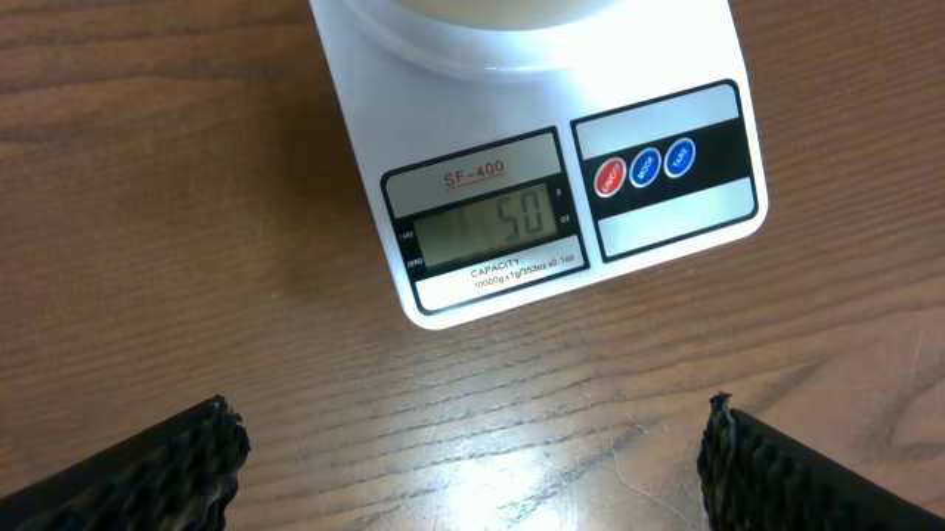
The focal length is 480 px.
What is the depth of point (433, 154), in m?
0.172
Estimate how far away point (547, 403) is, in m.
0.198
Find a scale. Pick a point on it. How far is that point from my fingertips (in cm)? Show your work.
Where the fingertips would meet: at (471, 436), depth ≈ 9.5 cm
Scale: at (555, 140), depth ≈ 17.6 cm
Ahead = object depth − fingertip depth = 17.6 − 9.5 = 8.1 cm
Right of the fingertips ≈ 3.0 cm
Down from the fingertips ≈ -8.0 cm
Straight-line distance = √(ahead² + right² + down²) = √(8.1² + 3.0² + (-8.0)²) = 11.8 cm
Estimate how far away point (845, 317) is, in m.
0.209
